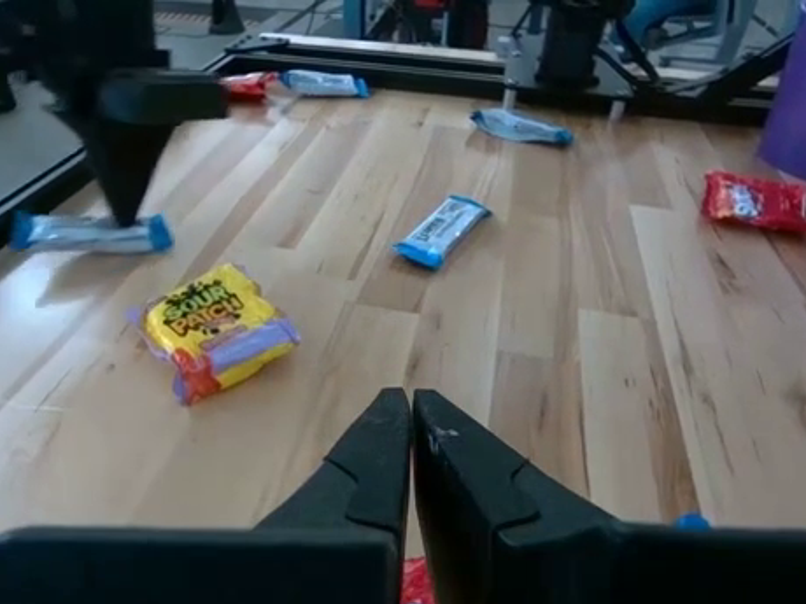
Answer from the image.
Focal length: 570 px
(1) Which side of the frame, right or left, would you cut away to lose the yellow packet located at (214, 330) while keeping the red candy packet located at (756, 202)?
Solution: Left
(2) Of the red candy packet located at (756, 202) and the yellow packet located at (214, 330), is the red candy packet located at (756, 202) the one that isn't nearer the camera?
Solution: Yes
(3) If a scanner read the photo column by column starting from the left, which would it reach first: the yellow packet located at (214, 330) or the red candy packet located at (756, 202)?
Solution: The yellow packet
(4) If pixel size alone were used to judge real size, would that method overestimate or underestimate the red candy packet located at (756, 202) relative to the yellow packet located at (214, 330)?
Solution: Underestimate
